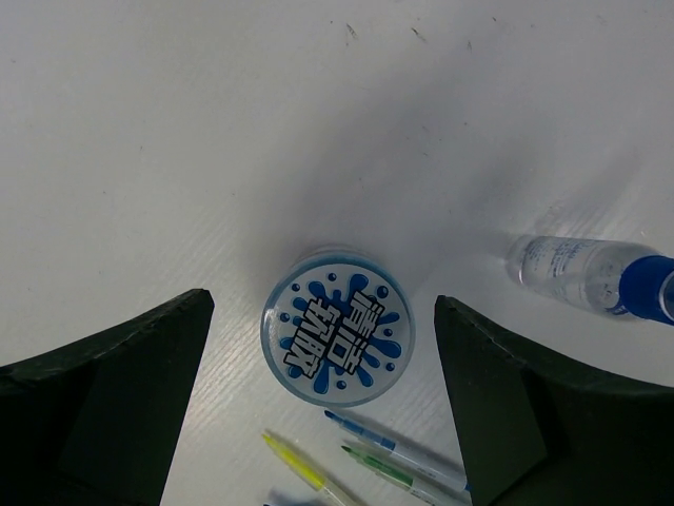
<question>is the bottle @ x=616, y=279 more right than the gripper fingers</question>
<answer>Yes.</answer>
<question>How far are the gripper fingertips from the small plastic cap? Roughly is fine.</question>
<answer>0.11 metres.</answer>
